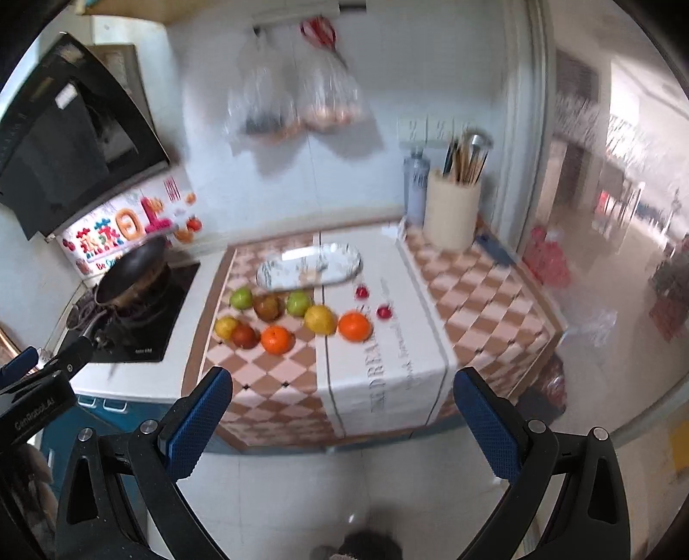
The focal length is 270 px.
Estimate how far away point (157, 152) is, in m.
0.53
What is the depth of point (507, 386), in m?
0.60
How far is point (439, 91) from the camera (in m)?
0.58
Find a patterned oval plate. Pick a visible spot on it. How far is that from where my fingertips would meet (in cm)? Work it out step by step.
Where the fingertips would meet: pixel (344, 365), depth ≈ 12.9 cm
Patterned oval plate: pixel (317, 265), depth ≈ 72.7 cm
Forward = object depth − fingertip depth = 72.7 − 12.9 = 59.8 cm
Right of the fingertips ≈ -7.1 cm
Down from the fingertips ≈ -11.1 cm
Total distance = √(forward² + right² + down²) = √(59.8² + (-7.1)² + (-11.1)²) = 61.2 cm
